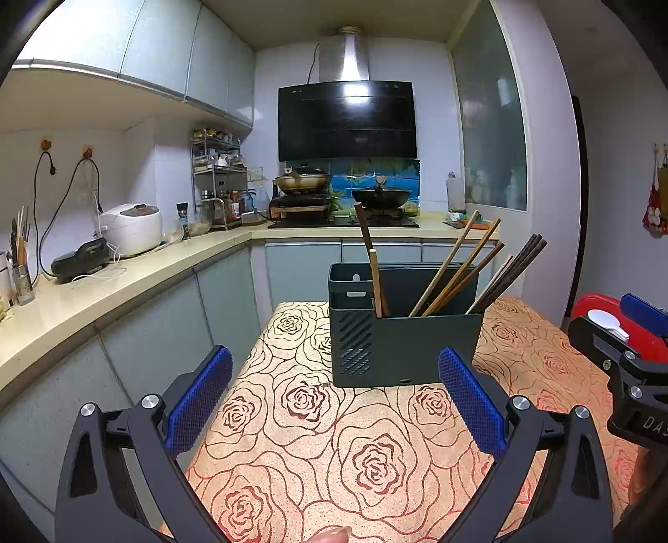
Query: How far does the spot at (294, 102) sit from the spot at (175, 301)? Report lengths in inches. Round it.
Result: ~53 in
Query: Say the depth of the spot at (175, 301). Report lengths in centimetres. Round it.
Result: I'd estimate 67 cm.
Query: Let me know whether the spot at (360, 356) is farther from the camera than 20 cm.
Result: yes
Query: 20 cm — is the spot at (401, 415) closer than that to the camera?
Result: no
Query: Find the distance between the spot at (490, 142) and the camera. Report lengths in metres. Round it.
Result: I'd estimate 1.00 m.
